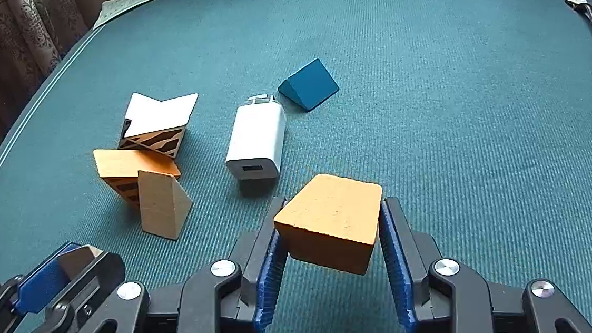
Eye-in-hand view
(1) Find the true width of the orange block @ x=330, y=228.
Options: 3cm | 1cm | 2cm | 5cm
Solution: 3cm
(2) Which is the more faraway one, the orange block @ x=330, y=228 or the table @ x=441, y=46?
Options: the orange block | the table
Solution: the table
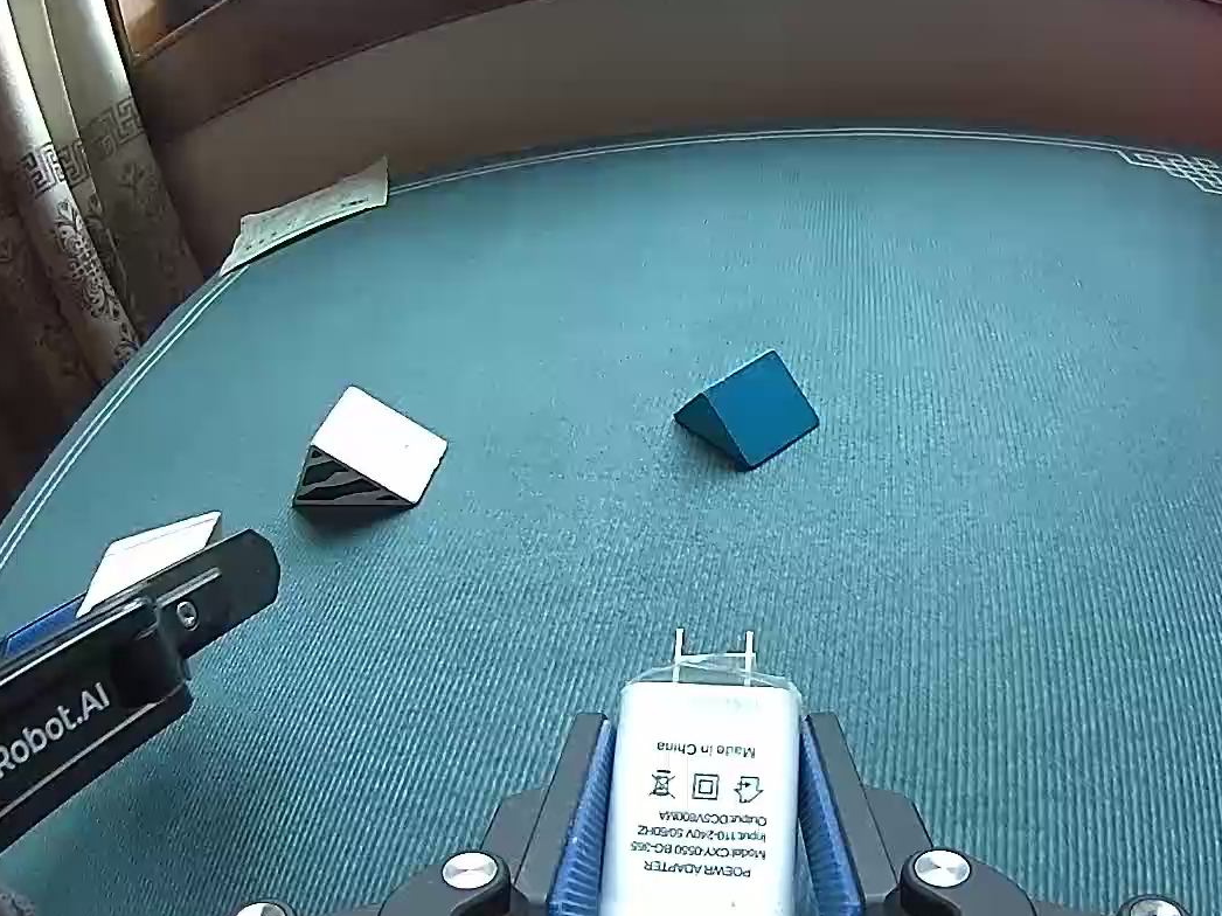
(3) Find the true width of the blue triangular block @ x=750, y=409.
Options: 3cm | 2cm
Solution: 3cm
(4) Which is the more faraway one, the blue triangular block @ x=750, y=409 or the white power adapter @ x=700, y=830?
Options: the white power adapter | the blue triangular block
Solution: the blue triangular block
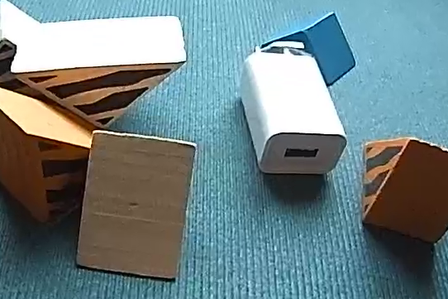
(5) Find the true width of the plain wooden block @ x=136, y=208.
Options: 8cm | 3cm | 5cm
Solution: 3cm
